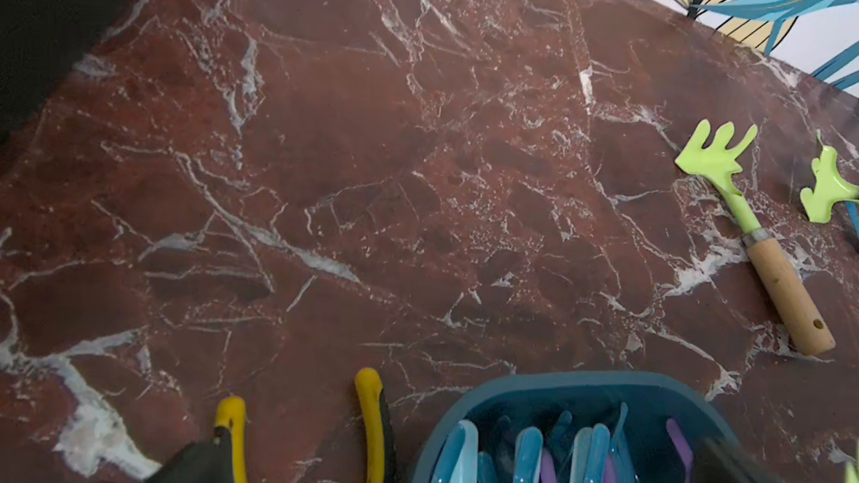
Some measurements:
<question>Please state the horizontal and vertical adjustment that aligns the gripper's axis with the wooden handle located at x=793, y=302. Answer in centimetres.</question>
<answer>Go 24.3 cm right and 14.5 cm down.</answer>
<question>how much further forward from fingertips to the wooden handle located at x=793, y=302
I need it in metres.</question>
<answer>0.219 m from the fingertips.</answer>
